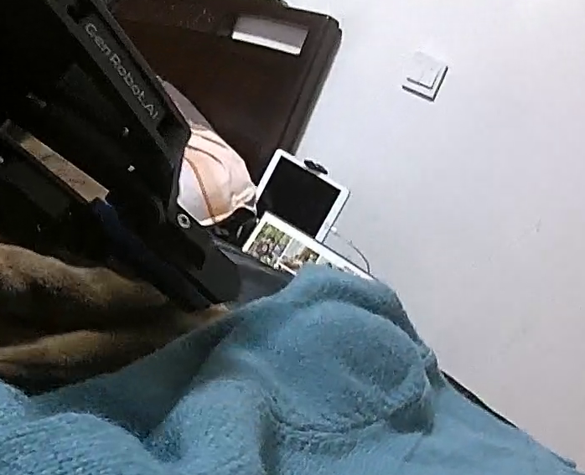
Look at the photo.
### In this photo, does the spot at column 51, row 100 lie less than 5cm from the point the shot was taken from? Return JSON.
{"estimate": false}

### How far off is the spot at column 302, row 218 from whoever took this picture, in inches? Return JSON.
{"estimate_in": 40.4}

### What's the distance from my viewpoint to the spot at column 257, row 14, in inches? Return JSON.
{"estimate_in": 53.5}

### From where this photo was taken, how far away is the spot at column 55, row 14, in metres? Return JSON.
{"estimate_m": 0.100}

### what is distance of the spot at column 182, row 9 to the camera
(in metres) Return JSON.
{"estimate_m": 1.547}

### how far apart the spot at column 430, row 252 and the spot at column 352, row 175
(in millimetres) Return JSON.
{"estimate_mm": 255}

